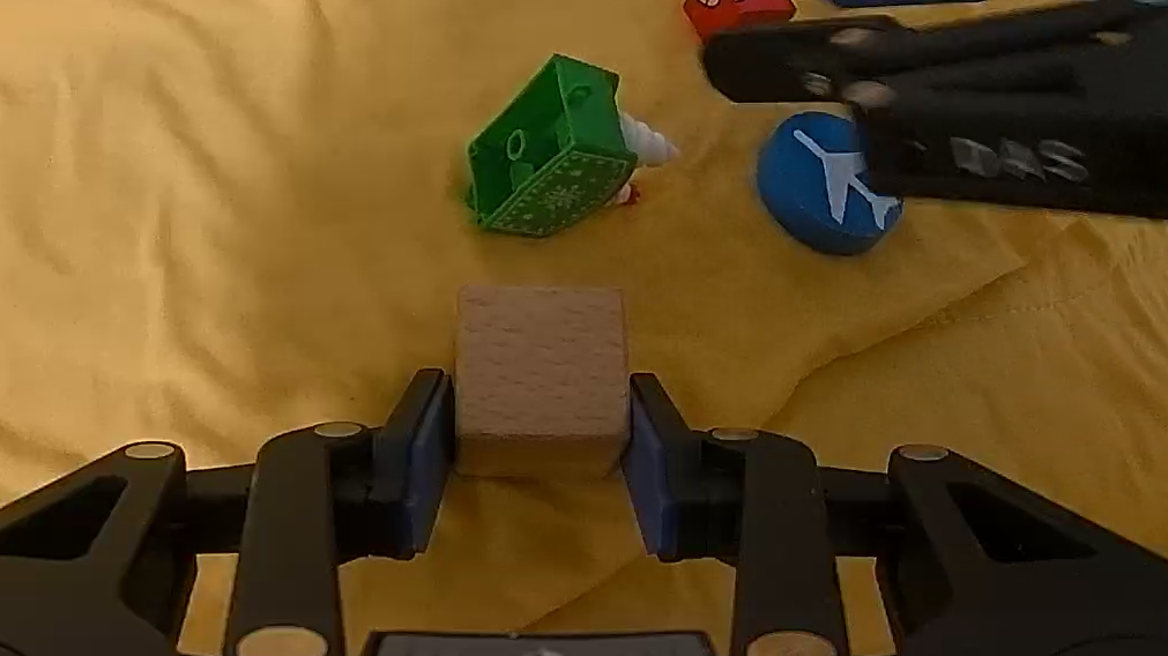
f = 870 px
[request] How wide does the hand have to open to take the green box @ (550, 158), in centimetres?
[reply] Around 3.9 centimetres.
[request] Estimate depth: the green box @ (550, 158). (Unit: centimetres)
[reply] Around 16.9 centimetres.
